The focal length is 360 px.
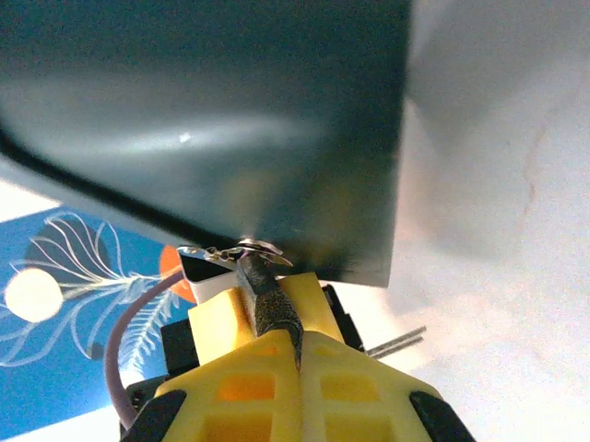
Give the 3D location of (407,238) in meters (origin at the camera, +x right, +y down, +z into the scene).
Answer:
(0.086, 0.014, 0.269)

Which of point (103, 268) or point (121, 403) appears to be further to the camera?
point (103, 268)

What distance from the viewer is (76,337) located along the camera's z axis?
705 millimetres

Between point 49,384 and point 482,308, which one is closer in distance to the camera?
point 482,308

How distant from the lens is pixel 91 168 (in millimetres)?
69

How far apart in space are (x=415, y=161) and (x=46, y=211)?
723 mm

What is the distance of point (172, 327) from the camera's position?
7.37 inches

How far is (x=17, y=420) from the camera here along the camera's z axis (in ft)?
2.31

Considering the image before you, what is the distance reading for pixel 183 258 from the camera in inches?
7.99

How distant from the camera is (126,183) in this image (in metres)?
0.08

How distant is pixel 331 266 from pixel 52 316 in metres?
0.76

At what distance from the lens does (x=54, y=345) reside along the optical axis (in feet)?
2.30

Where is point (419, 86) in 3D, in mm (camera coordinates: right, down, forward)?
(70, -73, 196)

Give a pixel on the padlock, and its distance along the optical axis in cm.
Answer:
(269, 309), 9.9 cm

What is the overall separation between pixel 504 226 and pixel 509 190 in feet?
0.06

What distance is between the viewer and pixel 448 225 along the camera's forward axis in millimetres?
207

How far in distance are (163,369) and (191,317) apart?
67.5 cm
